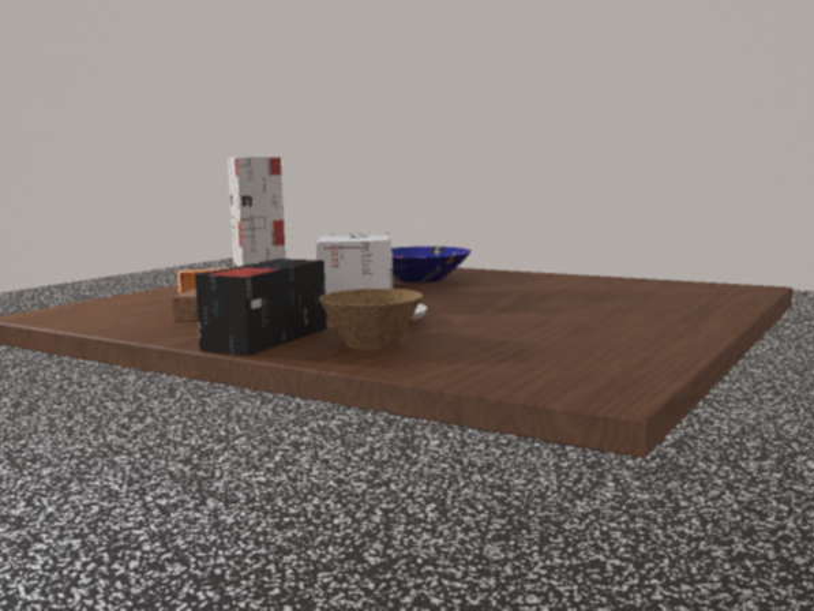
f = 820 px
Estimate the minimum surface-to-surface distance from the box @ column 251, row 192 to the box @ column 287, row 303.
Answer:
20.1 cm
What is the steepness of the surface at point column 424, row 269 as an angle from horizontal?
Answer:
43°
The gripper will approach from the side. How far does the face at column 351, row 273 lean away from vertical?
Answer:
0°
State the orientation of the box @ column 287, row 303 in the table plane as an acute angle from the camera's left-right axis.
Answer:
62°
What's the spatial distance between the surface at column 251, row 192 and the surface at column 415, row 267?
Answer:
27.5 cm
